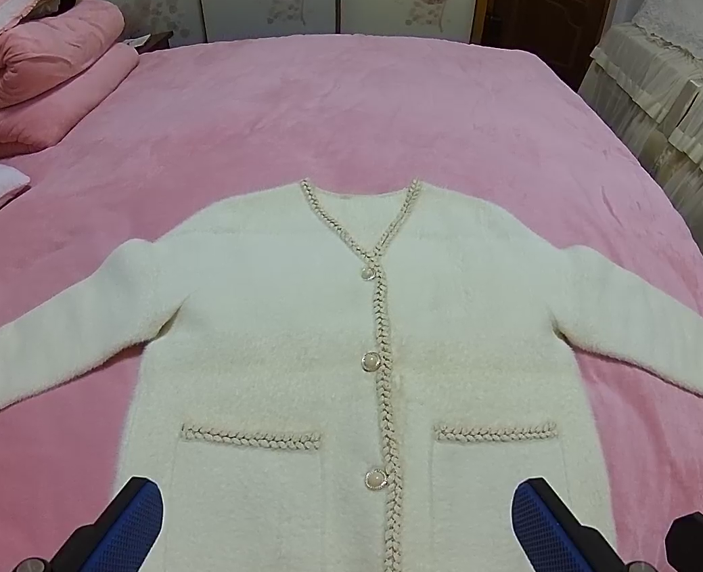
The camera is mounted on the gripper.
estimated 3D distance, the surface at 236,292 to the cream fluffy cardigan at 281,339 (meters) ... 0.098
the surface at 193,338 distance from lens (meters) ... 0.495
